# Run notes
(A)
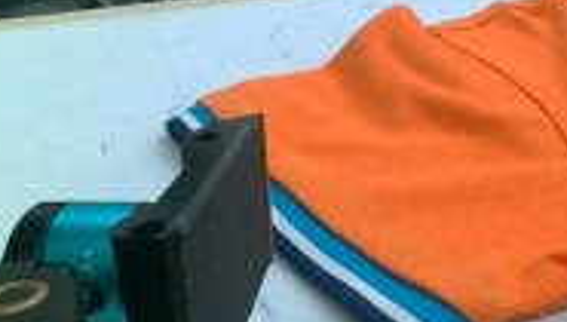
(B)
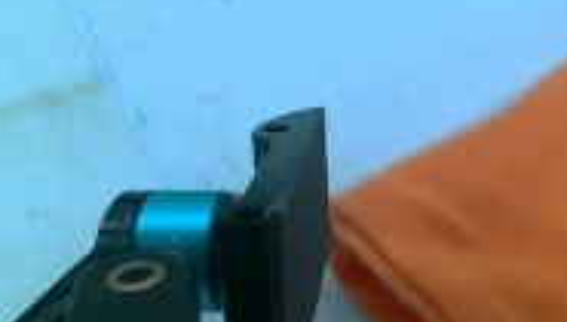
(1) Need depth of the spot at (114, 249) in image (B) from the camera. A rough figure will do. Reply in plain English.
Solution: Roughly 0.08 meters from the viewpoint.
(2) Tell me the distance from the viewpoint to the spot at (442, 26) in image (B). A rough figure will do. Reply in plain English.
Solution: It's roughly 0.18 meters from the lens.
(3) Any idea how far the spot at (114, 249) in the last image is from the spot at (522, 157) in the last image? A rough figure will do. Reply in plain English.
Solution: Around 0.11 meters, point to point.
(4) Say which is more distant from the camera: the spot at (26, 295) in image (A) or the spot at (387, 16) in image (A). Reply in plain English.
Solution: The spot at (387, 16) in image (A) is the more distant one.
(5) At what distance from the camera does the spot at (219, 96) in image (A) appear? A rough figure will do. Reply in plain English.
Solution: It's 0.26 meters away.
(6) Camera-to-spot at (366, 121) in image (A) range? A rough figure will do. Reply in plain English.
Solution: Estimated at 0.26 meters.
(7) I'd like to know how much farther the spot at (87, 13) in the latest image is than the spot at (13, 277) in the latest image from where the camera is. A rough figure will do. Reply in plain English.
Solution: 0.04 meters, approximately.
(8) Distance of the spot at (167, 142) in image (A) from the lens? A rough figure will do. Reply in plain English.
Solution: 0.26 meters.
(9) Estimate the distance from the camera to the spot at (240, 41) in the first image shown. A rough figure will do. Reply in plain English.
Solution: It's roughly 0.34 meters from the lens.
